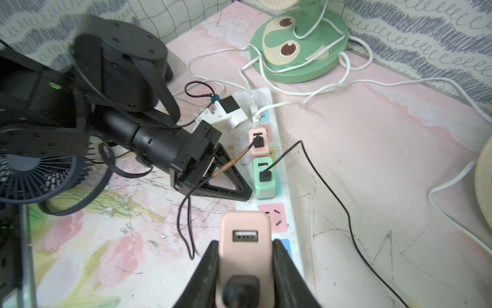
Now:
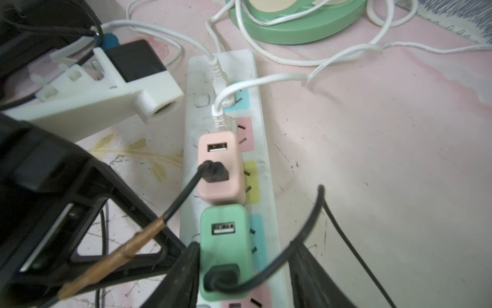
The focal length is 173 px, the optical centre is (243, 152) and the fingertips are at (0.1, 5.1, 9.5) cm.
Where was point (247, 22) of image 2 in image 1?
[265, 71]
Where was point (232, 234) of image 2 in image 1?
[266, 167]
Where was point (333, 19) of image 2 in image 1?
[318, 68]
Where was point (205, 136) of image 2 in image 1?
[251, 130]
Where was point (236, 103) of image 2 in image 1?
[262, 117]
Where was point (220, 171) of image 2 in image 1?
[261, 140]
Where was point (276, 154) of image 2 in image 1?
[285, 145]
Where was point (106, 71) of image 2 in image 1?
[217, 110]
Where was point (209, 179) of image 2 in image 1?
[256, 145]
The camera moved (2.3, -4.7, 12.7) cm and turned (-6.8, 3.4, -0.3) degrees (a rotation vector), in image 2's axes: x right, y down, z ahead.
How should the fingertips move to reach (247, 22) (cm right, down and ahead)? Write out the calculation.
Match in image 1: (265, 71)
Lens distortion: small
Corrected for the turn = (265, 71) rotated by (6.8, -3.4, 0.3) degrees = (256, 45)
Disparity in y = 45 - 22 = 23 px
Pixels from centre = 45 - 152 = -107 px
Depth = (focal length · move down - pixels from centre · move ahead) / disparity = (173 · (-4.7) - (-107) · 12.7) / 23 = (-813.1 - (-1358.9)) / 23 = 545.8 / 23 = 23.7 cm
Right of the camera ≈ 0.6 cm
Down from the camera ≈ -16.5 cm
From the fingertips = (right, down, depth) - fingertips = (0.6, -16.5, 23.7) - (0.1, 5.1, 9.5) = (0.5, -21.6, 14.2) cm
Is that point where the fingertips would close? no
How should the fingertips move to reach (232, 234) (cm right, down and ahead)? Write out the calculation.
Match in image 1: (266, 167)
Lens distortion: small
Corrected for the turn = (266, 167) rotated by (6.8, -3.4, 0.3) degrees = (256, 146)
Disparity in y = 146 - 234 = -88 px
Pixels from centre = 146 - 152 = -6 px
Depth = (focal length · move down - pixels from centre · move ahead) / disparity = (173 · (-4.7) - (-6) · 12.7) / (-88) = (-813.1 - (-76.2)) / (-88) = -736.9 / (-88) = 8.4 cm
Right of the camera ≈ -0.5 cm
Down from the camera ≈ 3.8 cm
From the fingertips = (right, down, depth) - fingertips = (-0.5, 3.8, 8.4) - (0.1, 5.1, 9.5) = (-0.6, -1.3, -1.1) cm
Is that point where the fingertips would close? maybe
